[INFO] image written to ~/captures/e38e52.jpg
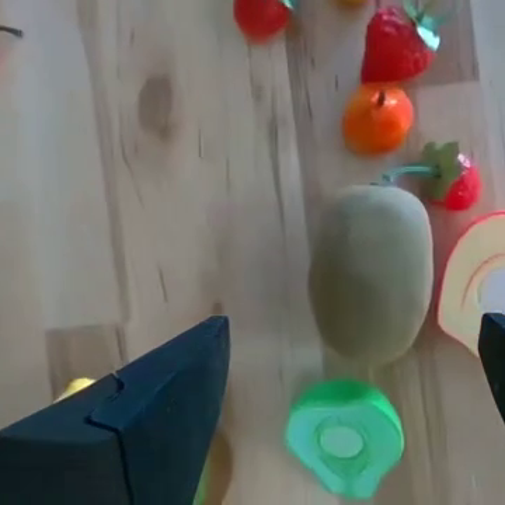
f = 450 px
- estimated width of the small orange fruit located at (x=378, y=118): 30 millimeters
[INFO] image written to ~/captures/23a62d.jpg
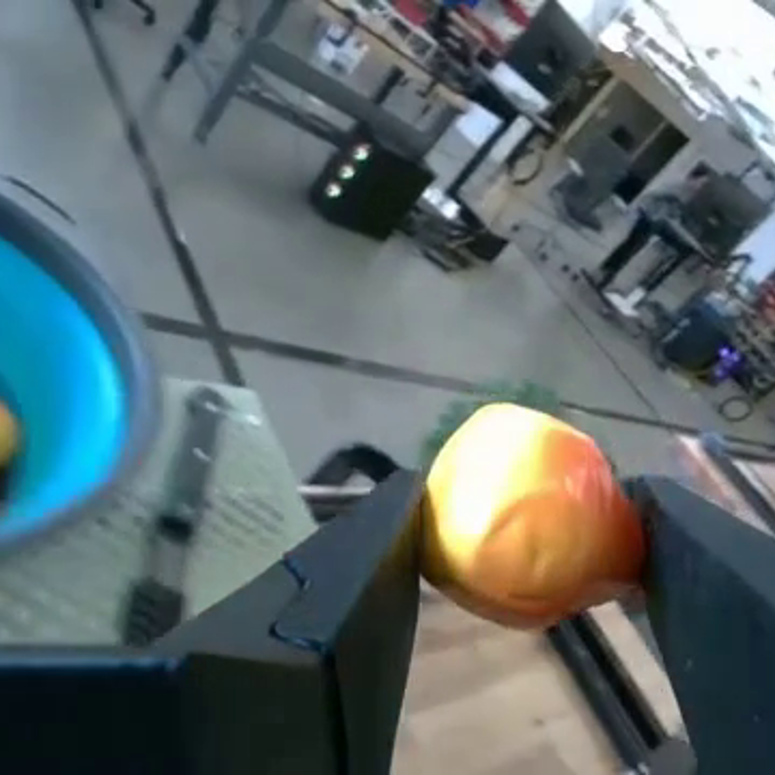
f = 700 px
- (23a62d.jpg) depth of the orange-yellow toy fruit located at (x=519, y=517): 84 millimeters
